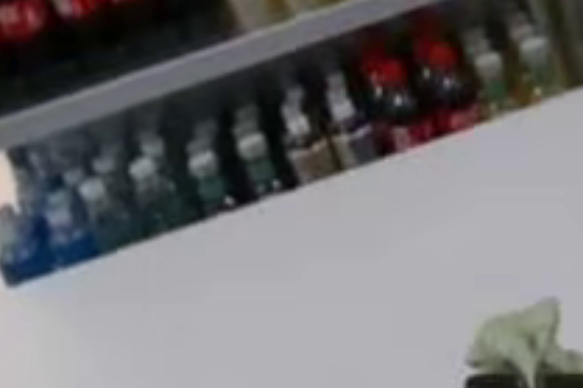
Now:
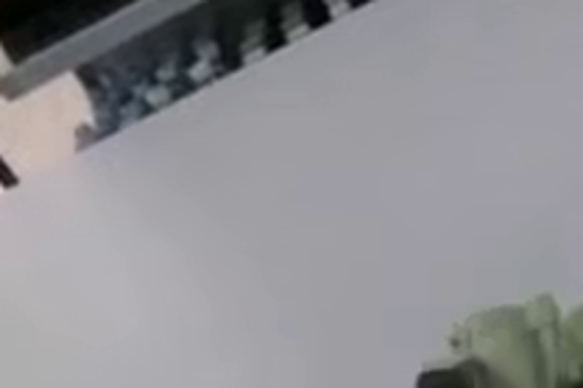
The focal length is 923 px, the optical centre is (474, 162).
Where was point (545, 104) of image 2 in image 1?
[566, 344]
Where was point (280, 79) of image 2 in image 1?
[256, 242]
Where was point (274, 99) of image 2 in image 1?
[249, 266]
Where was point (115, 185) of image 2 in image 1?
[56, 341]
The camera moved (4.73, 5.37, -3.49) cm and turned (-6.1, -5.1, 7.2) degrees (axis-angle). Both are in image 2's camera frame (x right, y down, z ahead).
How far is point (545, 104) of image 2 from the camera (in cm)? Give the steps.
Same point in image 1: (566, 344)
Lens distortion: small
Corrected for the turn = (566, 344) rotated by (6.1, 5.1, -7.2) degrees = (664, 228)
Parallax in y = 228 - 104 = 124 px
Pixels from centre = 228 - 162 = 66 px
Depth = (focal length * move down - pixels from centre * move ahead) / parallax = (923 * 5.37 - 66 * (-3.49)) / 124 = (4956.51 - (-230.34)) / 124 = 5186.85 / 124 = 41.8 cm
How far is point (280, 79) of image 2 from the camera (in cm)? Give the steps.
Same point in image 1: (256, 242)
Lens distortion: small
Corrected for the turn = (256, 242) rotated by (6.1, 5.1, -7.2) degrees = (347, 164)
Parallax in y = 164 - 79 = 85 px
Pixels from centre = 164 - 162 = 2 px
Depth = (focal length * move down - pixels from centre * move ahead) / parallax = (923 * 5.37 - 2 * (-3.49)) / 85 = (4956.51 - (-6.98)) / 85 = 4963.49 / 85 = 58.4 cm
